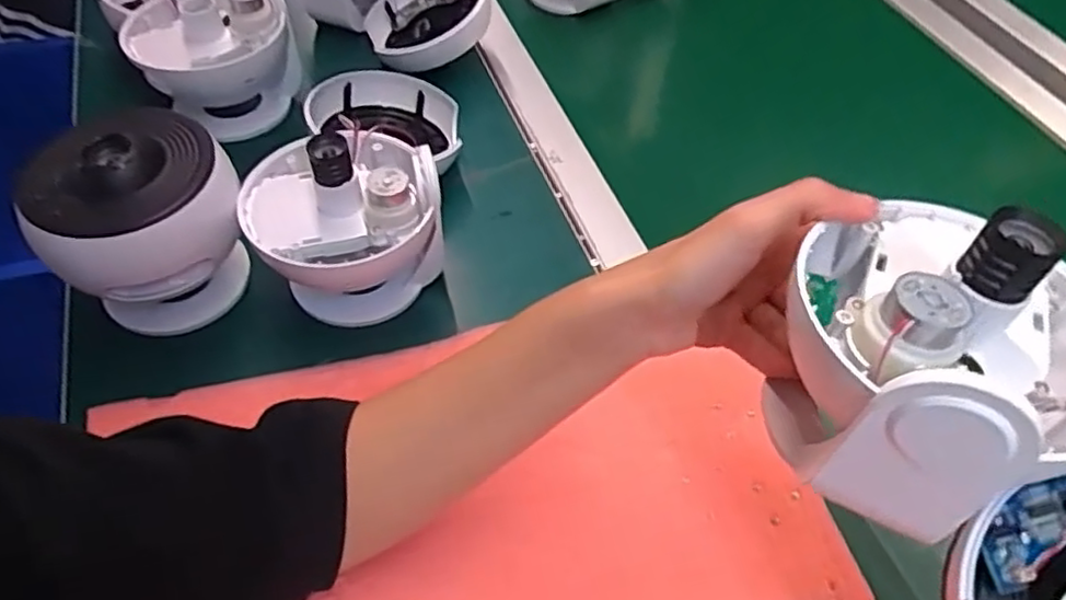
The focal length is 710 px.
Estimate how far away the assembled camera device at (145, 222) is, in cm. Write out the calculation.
Endpoints: (17, 222), (237, 222)
Actual size ~ 13.5 cm
Size in the image = 237 - 17 = 220 px
Distance = focal length * actual size / size in the image = 710 * 13.5 / 220 = 43.6 cm
